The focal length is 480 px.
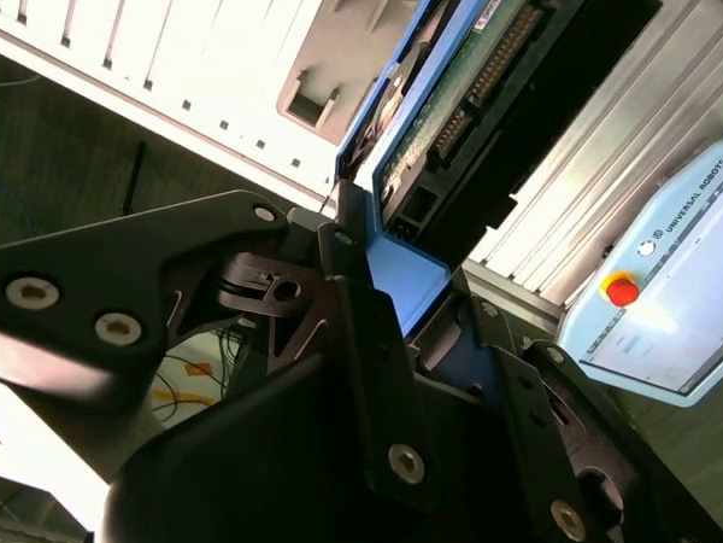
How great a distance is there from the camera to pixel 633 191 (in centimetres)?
49.9

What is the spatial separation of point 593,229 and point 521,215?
0.083 m

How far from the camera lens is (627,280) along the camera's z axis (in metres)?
0.497

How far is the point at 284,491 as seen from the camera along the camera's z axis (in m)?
0.062

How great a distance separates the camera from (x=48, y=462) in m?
0.067

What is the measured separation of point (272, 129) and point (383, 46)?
0.134m

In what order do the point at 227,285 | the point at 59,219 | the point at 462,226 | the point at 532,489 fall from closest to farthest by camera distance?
the point at 532,489, the point at 227,285, the point at 462,226, the point at 59,219

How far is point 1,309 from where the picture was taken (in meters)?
0.062

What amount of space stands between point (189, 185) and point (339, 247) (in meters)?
1.359

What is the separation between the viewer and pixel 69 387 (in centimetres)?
6.5

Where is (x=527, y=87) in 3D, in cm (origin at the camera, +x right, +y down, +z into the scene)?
(3.8, -4.2, 10.9)

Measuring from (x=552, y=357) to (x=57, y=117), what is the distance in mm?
1510

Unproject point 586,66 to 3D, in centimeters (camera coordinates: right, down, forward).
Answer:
(5.0, -4.5, 10.5)

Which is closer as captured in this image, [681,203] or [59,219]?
[681,203]

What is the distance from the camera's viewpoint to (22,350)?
6.2 centimetres

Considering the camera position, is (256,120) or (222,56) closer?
(222,56)

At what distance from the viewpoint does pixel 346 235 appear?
0.392ft

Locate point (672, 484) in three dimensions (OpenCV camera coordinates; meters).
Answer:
(0.062, 0.042, 0.095)

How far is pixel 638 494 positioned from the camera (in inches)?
3.64

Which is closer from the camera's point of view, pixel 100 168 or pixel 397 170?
pixel 397 170

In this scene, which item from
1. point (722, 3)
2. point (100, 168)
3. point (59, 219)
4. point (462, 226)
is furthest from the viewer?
point (59, 219)

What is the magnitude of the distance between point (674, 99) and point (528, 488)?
50.4 cm

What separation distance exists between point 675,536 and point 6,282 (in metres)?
0.115
